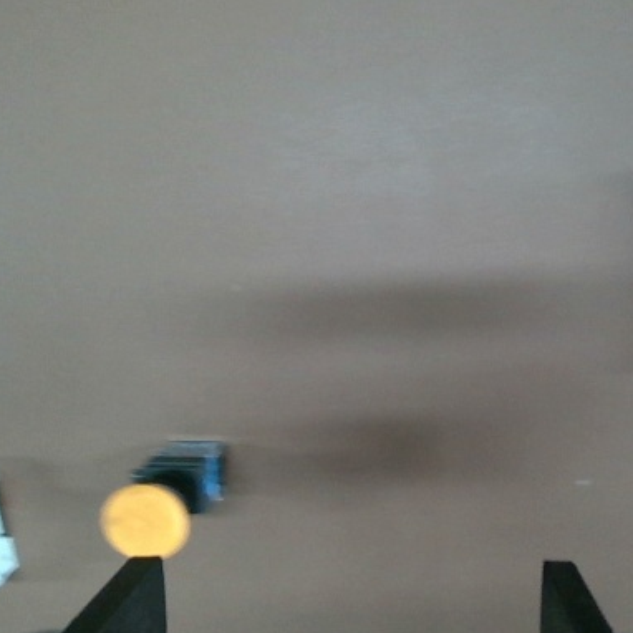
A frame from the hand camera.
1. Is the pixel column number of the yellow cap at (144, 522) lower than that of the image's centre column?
Yes.
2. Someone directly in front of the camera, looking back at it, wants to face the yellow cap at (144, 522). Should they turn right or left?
Right.
